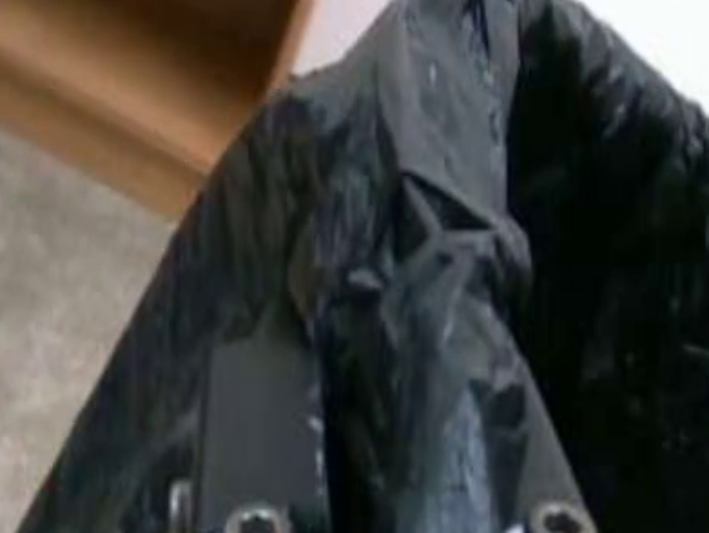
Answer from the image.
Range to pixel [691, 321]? Approx. 227mm.
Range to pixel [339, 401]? Approx. 116mm.
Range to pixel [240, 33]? Approx. 1105mm.
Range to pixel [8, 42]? Approx. 824mm.
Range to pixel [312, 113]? Approx. 144mm.
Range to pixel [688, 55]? Approx. 1132mm.
